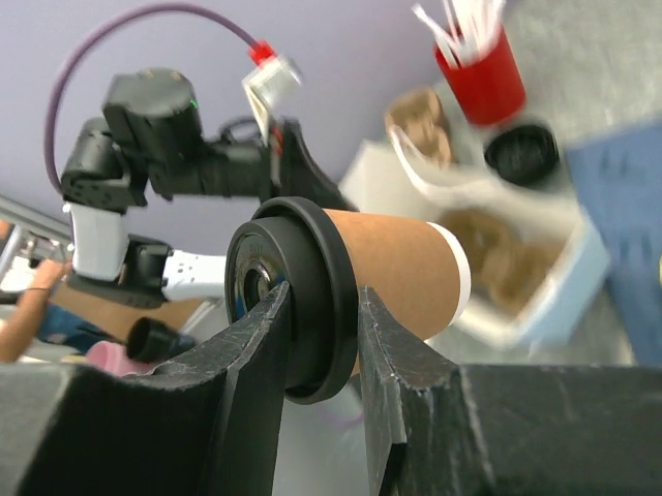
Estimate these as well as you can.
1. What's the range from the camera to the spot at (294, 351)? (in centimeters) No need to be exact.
Roughly 14 cm.
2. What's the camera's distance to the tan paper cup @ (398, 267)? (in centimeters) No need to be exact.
Roughly 17 cm.
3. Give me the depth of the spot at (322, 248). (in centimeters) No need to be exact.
Roughly 14 cm.
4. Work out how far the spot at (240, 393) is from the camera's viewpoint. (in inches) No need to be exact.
Roughly 3 in.
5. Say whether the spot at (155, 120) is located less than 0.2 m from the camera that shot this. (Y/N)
N.
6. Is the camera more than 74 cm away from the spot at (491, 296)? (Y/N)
N.
